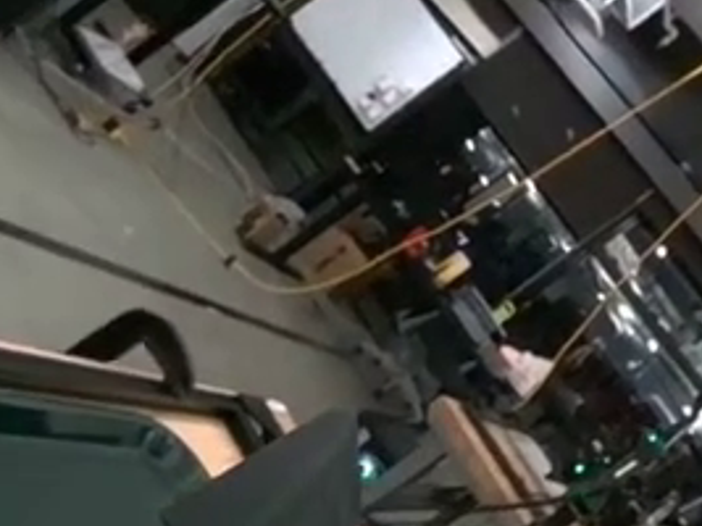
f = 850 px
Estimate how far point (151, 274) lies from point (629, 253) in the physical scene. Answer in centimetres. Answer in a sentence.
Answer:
The vector from point (629, 253) to point (151, 274) has a length of 265 cm.
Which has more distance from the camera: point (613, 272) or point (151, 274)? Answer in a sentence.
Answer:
Given point (151, 274) and point (613, 272), the farther one from the lens is point (613, 272).
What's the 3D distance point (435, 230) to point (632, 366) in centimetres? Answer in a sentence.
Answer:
As the crow flies, point (435, 230) to point (632, 366) is 138 cm.
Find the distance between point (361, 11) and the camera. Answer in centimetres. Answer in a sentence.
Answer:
The photo places point (361, 11) at a depth of 497 cm.
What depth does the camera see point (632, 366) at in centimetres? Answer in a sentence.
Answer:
Measured from the camera, point (632, 366) is 471 cm away.
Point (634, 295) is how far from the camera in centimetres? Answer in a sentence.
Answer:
The estimated depth of point (634, 295) from the camera is 475 cm.
